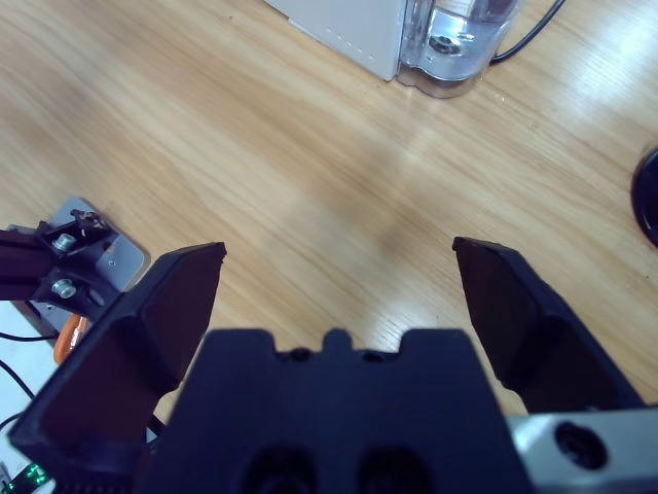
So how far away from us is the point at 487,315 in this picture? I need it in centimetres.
Close to 10.2 cm.
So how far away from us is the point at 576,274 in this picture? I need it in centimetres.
Close to 25.9 cm.
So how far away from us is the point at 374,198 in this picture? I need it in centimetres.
Close to 28.2 cm.
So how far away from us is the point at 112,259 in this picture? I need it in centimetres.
Close to 29.1 cm.
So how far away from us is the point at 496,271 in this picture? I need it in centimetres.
Close to 9.8 cm.
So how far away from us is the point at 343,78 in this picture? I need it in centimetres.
Close to 29.6 cm.
